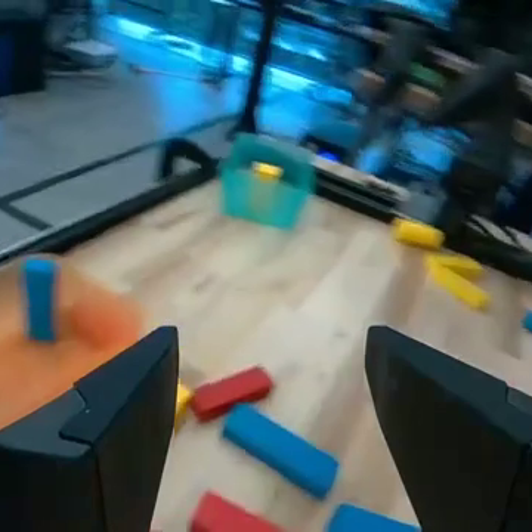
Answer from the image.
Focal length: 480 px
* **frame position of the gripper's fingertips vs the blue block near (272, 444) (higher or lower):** higher
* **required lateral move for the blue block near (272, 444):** right
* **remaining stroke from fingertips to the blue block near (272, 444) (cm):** 20.0
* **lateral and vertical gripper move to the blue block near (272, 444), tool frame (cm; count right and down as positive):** (2.5, 19.3)
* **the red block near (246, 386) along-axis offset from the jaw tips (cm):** 25.3
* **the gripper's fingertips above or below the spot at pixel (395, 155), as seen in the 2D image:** below
